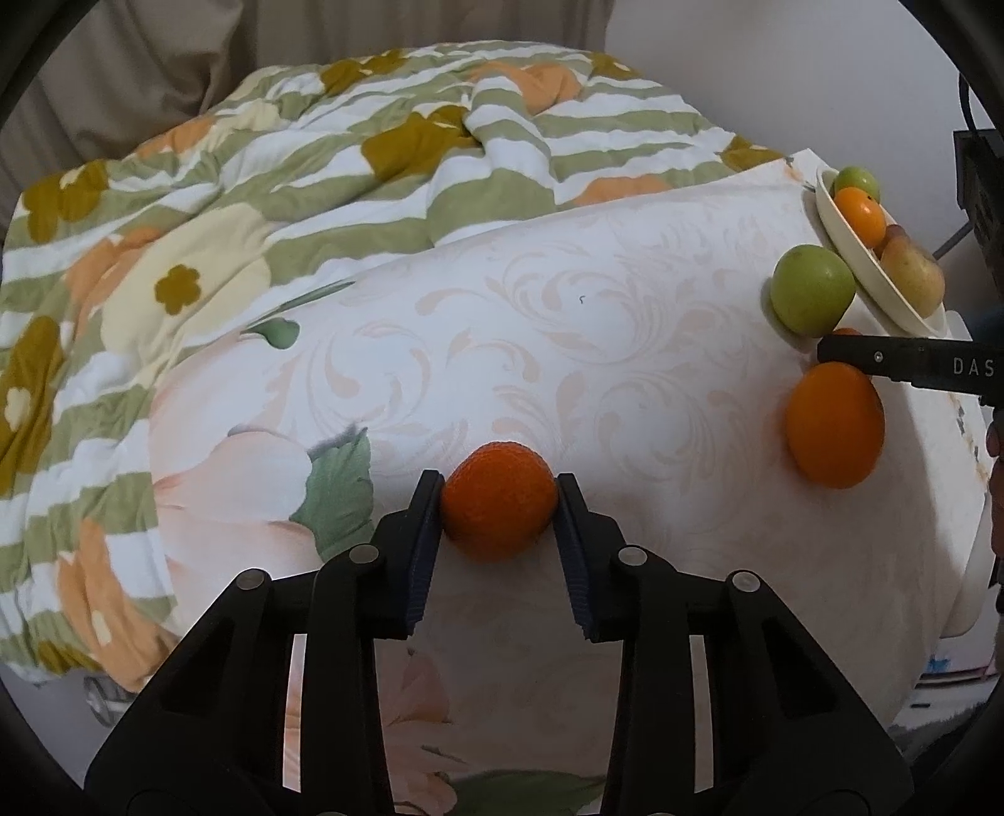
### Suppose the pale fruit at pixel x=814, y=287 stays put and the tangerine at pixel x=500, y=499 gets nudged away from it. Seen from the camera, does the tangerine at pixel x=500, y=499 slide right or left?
left

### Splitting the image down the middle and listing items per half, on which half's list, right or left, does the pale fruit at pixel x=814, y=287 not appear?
left

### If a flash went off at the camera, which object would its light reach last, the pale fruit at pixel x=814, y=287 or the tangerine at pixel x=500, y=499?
the pale fruit

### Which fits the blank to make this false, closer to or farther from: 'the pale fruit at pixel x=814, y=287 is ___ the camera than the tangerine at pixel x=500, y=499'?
closer to

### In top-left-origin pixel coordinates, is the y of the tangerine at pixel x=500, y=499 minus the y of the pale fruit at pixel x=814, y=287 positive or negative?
positive

